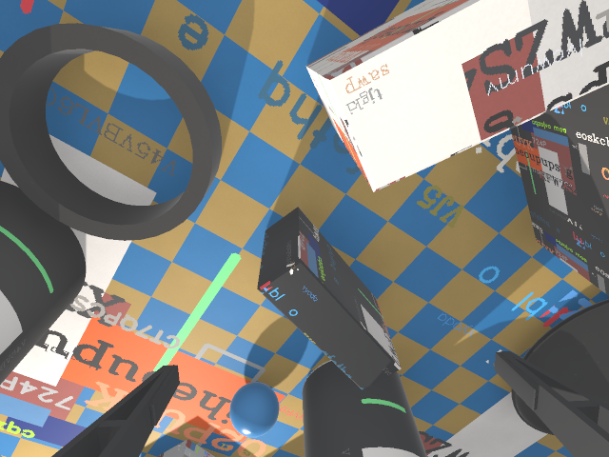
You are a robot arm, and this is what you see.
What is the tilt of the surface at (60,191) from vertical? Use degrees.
0 deg
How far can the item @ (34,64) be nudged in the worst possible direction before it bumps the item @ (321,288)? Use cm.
4 cm
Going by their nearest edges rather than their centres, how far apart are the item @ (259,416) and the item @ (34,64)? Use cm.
13 cm
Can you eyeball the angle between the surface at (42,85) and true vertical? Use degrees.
0 deg
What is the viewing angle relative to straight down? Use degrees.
27 deg
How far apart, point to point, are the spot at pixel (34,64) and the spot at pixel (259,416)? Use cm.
22 cm
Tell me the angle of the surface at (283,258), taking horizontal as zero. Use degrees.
90 deg
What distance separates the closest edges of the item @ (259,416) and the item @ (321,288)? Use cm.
7 cm
